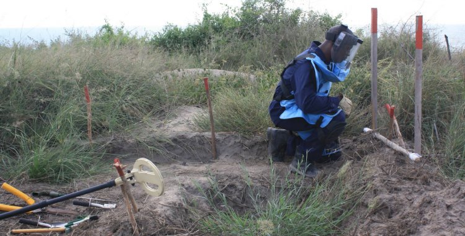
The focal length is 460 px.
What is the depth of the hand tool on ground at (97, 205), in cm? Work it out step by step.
Edges: (72, 202), (116, 206)
Real size: about 33.9 cm
Apparent size = sqrt((116 - 72)^2 + (206 - 202)^2) = 44 px
Depth = focal length * real size / apparent size = 460 * 33.9 / 44 = 354.4 cm
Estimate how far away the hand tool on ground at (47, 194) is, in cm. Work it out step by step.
Edges: (31, 193), (63, 194)
Real size: about 25.8 cm
Apparent size = sqrt((63 - 31)^2 + (194 - 193)^2) = 32 px
Depth = focal length * real size / apparent size = 460 * 25.8 / 32 = 370.9 cm
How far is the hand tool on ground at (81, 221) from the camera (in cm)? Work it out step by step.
Edges: (64, 226), (97, 216)
Real size: about 25.5 cm
Apparent size = sqrt((97 - 64)^2 + (226 - 216)^2) = 34 px
Depth = focal length * real size / apparent size = 460 * 25.5 / 34 = 345.0 cm
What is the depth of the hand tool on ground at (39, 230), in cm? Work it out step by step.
Edges: (10, 231), (68, 229)
Real size: about 40.9 cm
Apparent size = sqrt((68 - 10)^2 + (231 - 229)^2) = 58 px
Depth = focal length * real size / apparent size = 460 * 40.9 / 58 = 324.4 cm
